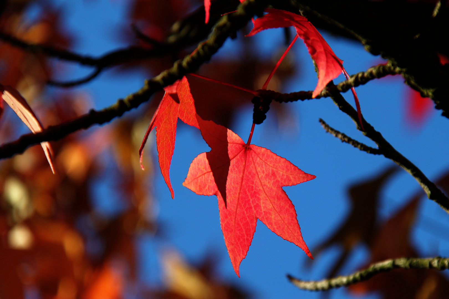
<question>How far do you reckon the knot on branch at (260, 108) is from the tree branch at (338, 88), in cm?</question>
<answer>4.5 centimeters</answer>
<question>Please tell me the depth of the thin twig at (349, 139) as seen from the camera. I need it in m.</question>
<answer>0.247 meters</answer>
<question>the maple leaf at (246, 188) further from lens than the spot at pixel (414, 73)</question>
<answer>yes</answer>
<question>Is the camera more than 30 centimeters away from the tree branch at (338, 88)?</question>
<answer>no</answer>
